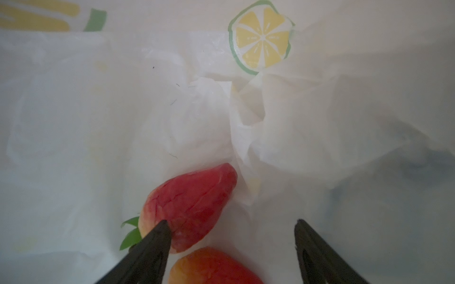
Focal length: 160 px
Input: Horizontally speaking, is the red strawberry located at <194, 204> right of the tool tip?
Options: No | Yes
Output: No
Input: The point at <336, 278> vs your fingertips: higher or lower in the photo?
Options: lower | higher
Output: lower
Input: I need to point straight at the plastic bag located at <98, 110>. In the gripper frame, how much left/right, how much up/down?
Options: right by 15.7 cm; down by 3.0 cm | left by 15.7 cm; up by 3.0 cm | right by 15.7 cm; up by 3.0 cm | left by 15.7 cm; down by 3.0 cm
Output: left by 15.7 cm; up by 3.0 cm
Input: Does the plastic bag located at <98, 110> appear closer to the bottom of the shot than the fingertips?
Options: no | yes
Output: no
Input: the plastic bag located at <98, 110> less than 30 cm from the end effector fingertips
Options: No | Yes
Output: Yes
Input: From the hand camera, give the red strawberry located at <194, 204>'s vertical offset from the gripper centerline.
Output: up by 0.3 cm
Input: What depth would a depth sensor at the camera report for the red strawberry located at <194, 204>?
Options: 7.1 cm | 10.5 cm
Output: 10.5 cm
